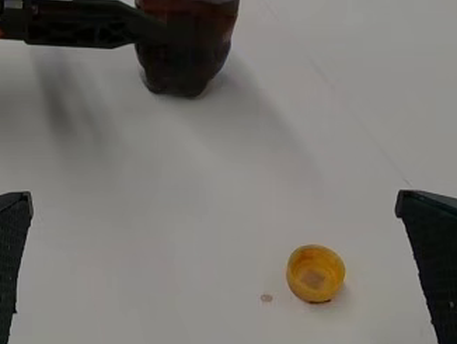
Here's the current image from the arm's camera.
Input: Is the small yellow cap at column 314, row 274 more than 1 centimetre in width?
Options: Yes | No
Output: Yes
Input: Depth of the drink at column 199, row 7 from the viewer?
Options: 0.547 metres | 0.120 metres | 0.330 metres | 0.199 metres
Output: 0.330 metres
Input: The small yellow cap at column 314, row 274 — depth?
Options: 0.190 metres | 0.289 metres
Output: 0.289 metres
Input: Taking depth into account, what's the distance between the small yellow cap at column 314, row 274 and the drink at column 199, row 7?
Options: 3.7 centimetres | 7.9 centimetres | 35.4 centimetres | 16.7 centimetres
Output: 16.7 centimetres
